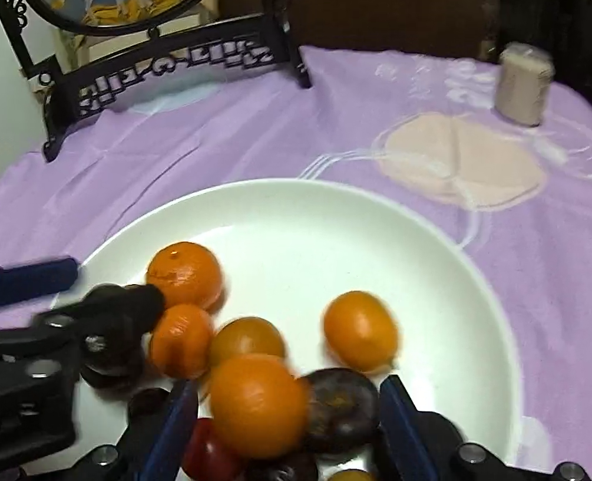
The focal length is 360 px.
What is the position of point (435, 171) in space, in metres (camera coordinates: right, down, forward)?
(0.116, -0.061, 0.285)

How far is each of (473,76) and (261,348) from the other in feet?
1.640

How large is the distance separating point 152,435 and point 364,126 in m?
0.337

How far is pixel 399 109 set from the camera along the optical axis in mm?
375

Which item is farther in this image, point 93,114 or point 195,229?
point 93,114

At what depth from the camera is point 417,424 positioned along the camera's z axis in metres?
0.084

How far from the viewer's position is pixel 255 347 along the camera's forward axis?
0.150m

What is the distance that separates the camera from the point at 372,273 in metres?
0.203

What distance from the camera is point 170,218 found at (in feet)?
0.753

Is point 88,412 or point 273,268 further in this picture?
point 273,268

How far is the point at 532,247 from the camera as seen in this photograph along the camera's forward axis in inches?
8.49

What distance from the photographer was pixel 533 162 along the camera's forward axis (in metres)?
0.285

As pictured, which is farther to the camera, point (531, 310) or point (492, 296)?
point (531, 310)

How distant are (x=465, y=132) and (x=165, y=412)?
35.6cm

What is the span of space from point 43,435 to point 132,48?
51.1 centimetres

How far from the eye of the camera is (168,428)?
83mm

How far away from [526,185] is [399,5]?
0.894m

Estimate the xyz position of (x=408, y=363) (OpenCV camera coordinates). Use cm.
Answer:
(5.6, 5.9, 16.5)

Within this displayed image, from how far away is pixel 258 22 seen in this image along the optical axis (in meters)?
0.438

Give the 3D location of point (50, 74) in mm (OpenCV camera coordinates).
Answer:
(-353, -260, 402)

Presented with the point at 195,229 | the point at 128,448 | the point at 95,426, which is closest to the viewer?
the point at 128,448

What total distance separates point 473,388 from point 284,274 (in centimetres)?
12.3

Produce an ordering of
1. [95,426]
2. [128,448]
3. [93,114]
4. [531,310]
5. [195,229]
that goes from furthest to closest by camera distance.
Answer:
[93,114]
[195,229]
[531,310]
[95,426]
[128,448]
